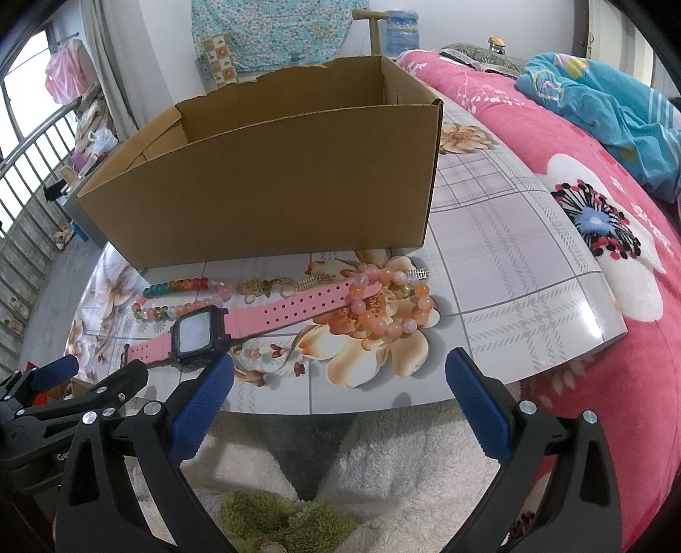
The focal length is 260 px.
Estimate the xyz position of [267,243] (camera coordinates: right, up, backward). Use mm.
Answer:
(-60, 32, -220)

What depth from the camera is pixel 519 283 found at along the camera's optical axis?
175 millimetres

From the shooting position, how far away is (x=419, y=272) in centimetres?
19.9

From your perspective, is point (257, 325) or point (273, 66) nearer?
point (257, 325)

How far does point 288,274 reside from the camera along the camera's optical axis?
21.5cm

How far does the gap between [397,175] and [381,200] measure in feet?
0.077

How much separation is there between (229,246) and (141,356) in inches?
5.36

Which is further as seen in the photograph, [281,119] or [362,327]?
[362,327]

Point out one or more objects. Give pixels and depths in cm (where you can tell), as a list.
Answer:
- pink bed [617, 213]
- open cardboard box [273, 187]: 17.4 cm
- table [511, 264]: 18.7 cm
- pink-strapped watch [238, 323]: 19.2 cm
- orange-pink bead bracelet [390, 306]

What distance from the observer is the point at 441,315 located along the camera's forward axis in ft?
0.580

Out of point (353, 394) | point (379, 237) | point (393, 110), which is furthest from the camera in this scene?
point (379, 237)

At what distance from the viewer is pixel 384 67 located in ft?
0.791

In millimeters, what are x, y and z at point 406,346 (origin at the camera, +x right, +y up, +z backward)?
(46, -44, -168)

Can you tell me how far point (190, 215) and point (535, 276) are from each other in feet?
0.962

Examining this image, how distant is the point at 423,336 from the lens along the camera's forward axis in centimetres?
17.0

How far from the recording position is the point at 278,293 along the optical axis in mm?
206

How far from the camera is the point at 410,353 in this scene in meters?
0.165

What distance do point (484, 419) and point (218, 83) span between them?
2.303 m
